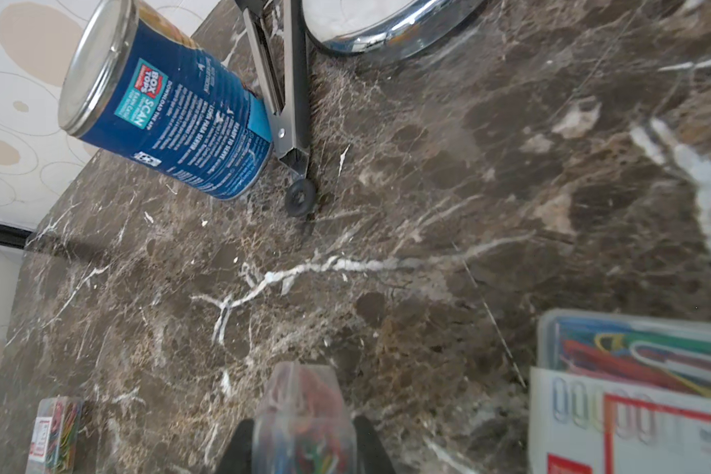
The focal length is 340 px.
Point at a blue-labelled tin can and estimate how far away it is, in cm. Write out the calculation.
Pixel: (167, 94)
Edges: (142, 164), (198, 48)
Span in the image = √((198 - 142)² + (164 - 48)²) = 129 px
Actual span ≈ 7.4 cm
Distance = focal length · actual span / span in the image = 340 · 7.4 / 129 = 19.5 cm
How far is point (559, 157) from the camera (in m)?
0.135
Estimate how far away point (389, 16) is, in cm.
18.2
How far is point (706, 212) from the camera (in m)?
0.106
